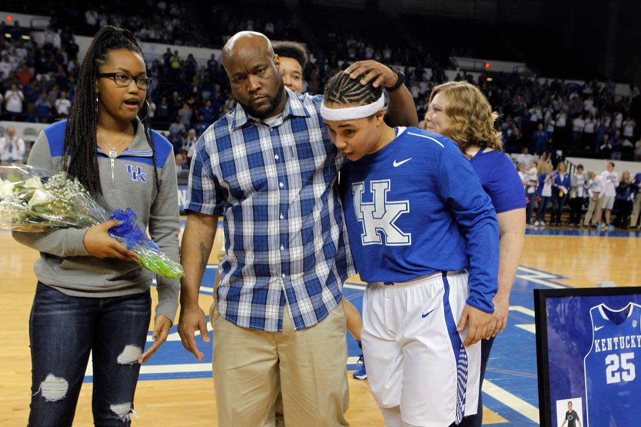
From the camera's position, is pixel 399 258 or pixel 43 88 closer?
pixel 399 258

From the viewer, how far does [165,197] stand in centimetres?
217

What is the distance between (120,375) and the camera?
2.02 meters

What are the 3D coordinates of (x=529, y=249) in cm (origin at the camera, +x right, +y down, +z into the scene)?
(360, 61, 1062)

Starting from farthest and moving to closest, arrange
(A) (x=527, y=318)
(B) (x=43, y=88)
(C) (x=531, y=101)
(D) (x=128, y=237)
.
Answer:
(C) (x=531, y=101) → (B) (x=43, y=88) → (A) (x=527, y=318) → (D) (x=128, y=237)

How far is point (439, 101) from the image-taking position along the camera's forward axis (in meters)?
2.42

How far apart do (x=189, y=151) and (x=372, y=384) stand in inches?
505

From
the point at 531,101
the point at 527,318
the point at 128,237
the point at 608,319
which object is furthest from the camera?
the point at 531,101

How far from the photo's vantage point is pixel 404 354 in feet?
6.69

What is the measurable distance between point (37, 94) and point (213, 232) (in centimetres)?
1475

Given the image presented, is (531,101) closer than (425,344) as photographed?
No

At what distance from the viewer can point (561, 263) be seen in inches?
357

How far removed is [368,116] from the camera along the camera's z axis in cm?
197

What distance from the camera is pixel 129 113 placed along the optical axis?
2.03 meters

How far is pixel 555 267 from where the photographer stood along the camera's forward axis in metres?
8.66

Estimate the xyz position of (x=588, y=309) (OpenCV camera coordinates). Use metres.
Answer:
(0.98, 0.35, 2.24)

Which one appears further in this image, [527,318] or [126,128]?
[527,318]

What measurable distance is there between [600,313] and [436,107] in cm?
99

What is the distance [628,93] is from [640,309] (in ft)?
85.5

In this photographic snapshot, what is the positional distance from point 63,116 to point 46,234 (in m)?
13.6

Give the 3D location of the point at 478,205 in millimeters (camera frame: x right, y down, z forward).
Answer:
(508, -26, 1990)

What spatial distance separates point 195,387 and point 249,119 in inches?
87.0

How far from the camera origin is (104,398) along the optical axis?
2020 millimetres
